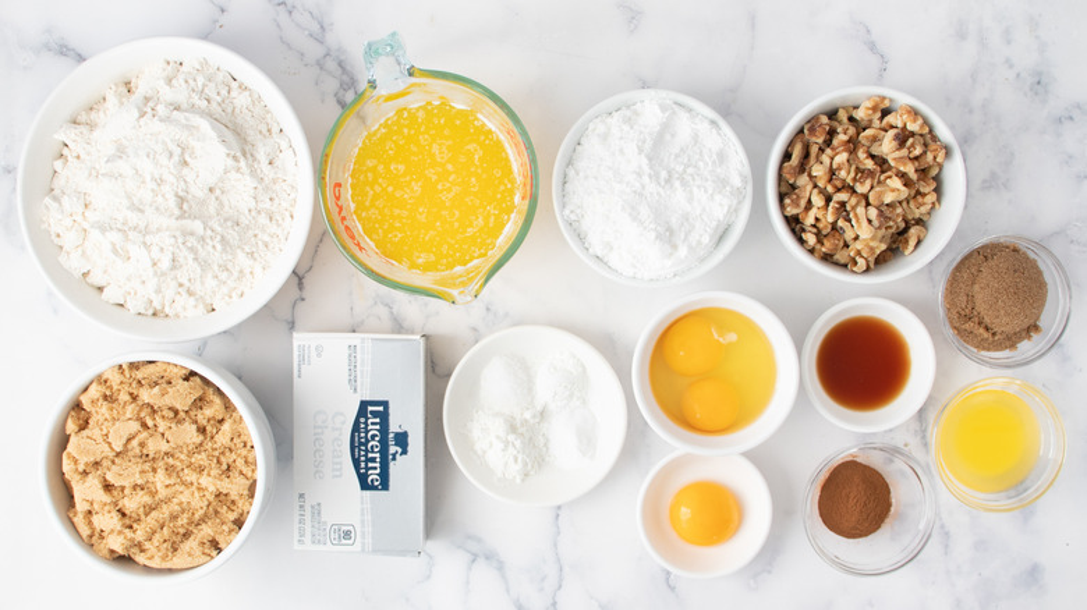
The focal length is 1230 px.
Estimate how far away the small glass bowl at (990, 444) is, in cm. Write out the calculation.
Endpoints: (930, 444), (1066, 444)
True size ≈ 7.7 cm
Size in pixels = 1066 - 930 = 136 px
Distance = focal length × true size / size in pixels = 1230 × 7.7 / 136 = 69.6 cm
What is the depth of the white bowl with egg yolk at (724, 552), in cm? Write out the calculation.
Endpoints: (636, 515), (773, 515)
True size ≈ 7.7 cm
Size in pixels = 773 - 636 = 137 px
Distance = focal length × true size / size in pixels = 1230 × 7.7 / 137 = 69.1 cm
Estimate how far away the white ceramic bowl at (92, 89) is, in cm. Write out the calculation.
Endpoints: (165, 37), (165, 344)
True size ≈ 16.2 cm
Size in pixels = 344 - 37 = 307 px
Distance = focal length × true size / size in pixels = 1230 × 16.2 / 307 = 64.9 cm
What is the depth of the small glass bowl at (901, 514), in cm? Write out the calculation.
Endpoints: (803, 509), (937, 509)
True size ≈ 7.5 cm
Size in pixels = 937 - 803 = 134 px
Distance = focal length × true size / size in pixels = 1230 × 7.5 / 134 = 68.8 cm
